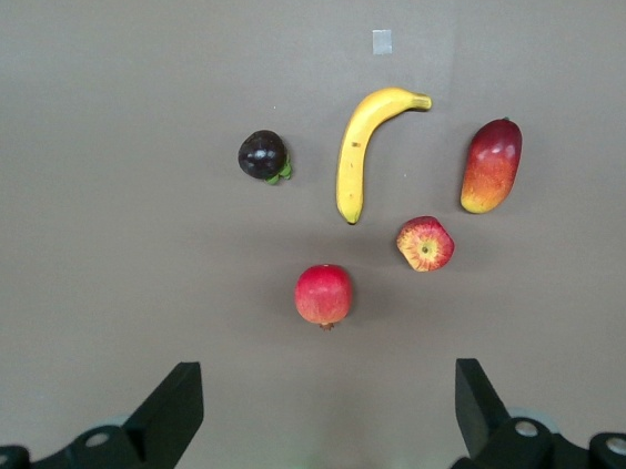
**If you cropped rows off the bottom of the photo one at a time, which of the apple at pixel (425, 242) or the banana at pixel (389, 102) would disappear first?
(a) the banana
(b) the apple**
(b) the apple

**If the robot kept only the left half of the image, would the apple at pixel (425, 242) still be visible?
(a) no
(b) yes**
(a) no

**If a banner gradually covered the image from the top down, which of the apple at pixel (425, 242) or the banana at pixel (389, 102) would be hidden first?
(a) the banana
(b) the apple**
(a) the banana

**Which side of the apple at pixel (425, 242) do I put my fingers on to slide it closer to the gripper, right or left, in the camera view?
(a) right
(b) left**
(a) right

